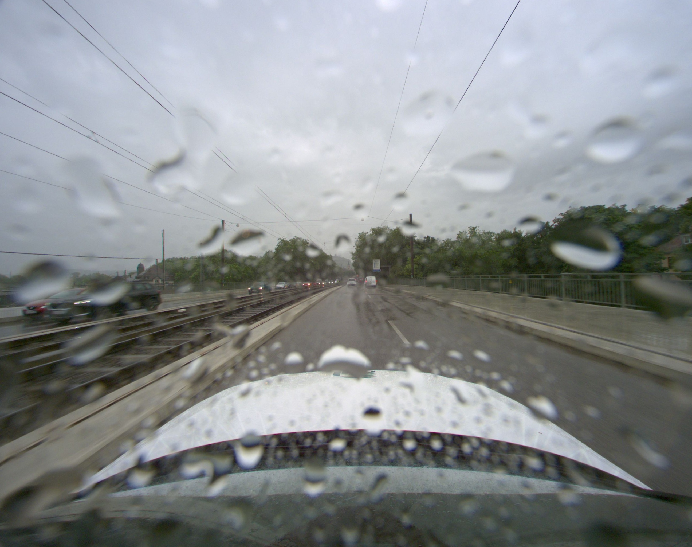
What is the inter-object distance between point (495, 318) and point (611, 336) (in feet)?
9.85

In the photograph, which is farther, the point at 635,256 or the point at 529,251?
the point at 529,251

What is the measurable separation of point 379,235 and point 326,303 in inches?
2164

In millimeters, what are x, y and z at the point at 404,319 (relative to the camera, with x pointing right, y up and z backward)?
(1817, -1581, -8743)

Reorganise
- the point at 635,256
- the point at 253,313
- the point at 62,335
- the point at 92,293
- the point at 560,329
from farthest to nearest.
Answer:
1. the point at 635,256
2. the point at 92,293
3. the point at 253,313
4. the point at 62,335
5. the point at 560,329

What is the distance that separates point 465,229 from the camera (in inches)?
2119

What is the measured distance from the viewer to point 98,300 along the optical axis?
11.1 metres

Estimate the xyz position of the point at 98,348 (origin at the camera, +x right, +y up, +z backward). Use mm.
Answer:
(-5439, -1618, -5580)

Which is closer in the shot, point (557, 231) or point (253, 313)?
point (253, 313)

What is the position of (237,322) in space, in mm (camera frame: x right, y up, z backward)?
(-3860, -1683, -8798)

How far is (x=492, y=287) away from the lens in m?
17.0

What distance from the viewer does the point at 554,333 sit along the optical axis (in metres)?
5.79

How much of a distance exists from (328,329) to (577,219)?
172 ft

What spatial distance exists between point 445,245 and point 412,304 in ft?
162

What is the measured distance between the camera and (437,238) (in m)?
58.9

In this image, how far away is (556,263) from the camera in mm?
42981

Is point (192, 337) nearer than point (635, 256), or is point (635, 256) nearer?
point (192, 337)

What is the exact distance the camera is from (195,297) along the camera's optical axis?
86.0ft

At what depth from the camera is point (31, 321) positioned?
12763mm

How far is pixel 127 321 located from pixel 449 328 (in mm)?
10761

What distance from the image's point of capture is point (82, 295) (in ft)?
36.3

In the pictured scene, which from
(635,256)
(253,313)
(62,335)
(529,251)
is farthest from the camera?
(529,251)

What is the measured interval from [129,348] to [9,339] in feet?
13.2
